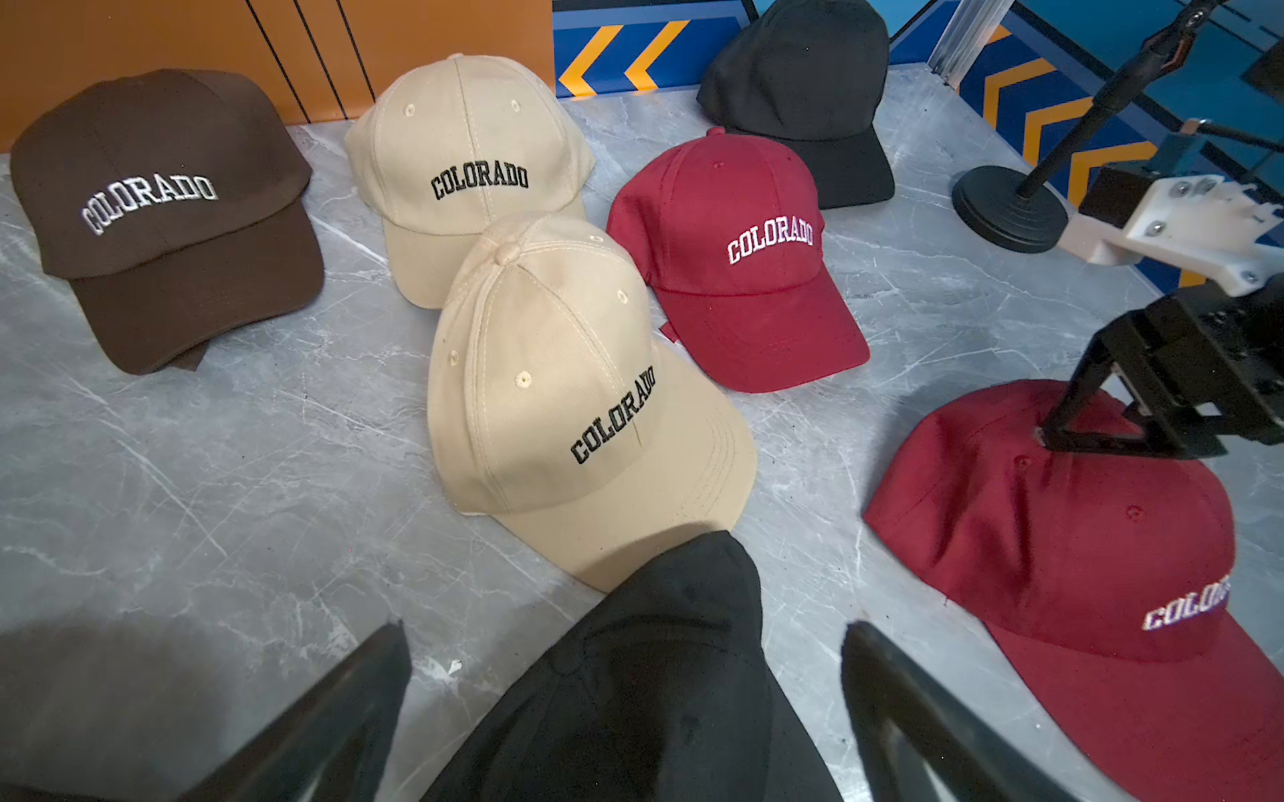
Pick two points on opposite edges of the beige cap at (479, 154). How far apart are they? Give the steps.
Actual size ~ 18.1 cm
Opposite edges: (381, 216), (559, 105)
Apparent size = sqrt((559 - 381)**2 + (216 - 105)**2) = 210 px
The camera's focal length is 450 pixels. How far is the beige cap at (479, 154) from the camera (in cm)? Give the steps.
Distance from the camera = focal length * actual size / apparent size = 450 * 18.1 / 210 = 38.8 cm
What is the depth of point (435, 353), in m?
0.29
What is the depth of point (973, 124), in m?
0.58
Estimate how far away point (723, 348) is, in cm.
35.9
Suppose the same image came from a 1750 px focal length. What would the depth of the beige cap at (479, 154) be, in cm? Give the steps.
Distance from the camera = focal length * actual size / apparent size = 1750 * 18.1 / 210 = 150.8 cm
